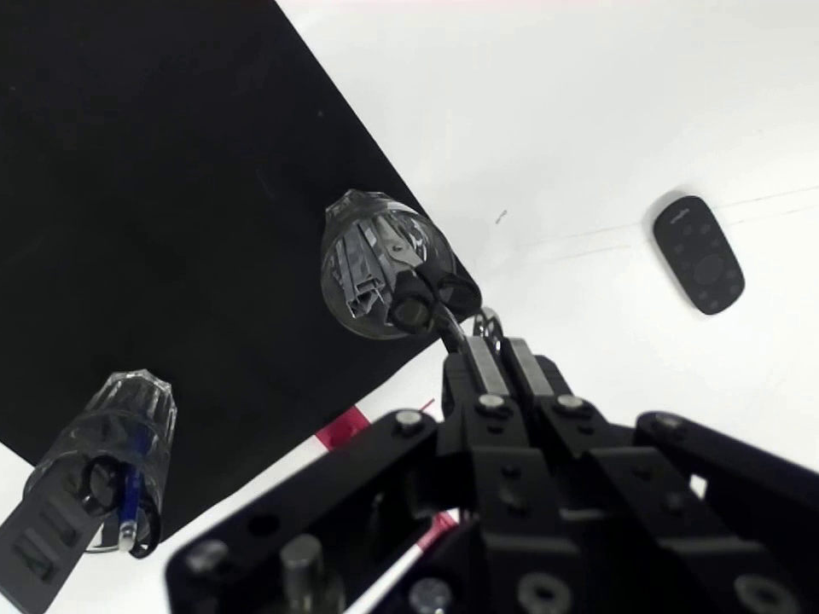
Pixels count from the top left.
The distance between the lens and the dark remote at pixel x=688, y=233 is 52.0cm.
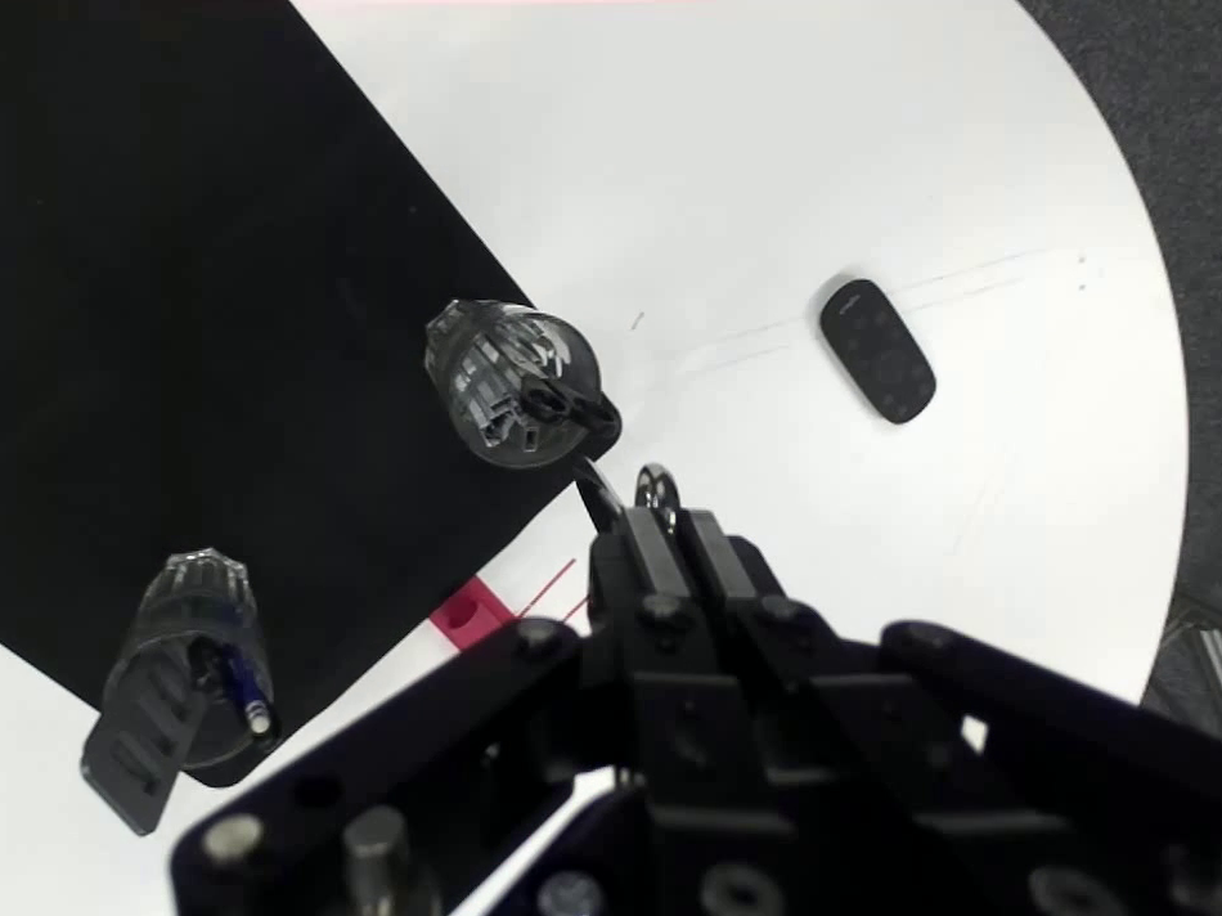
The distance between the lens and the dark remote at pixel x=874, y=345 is 64.2cm.
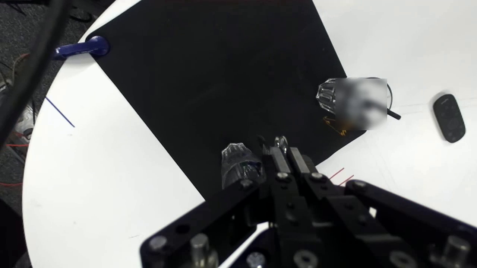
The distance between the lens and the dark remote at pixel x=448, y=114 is 58.5cm.
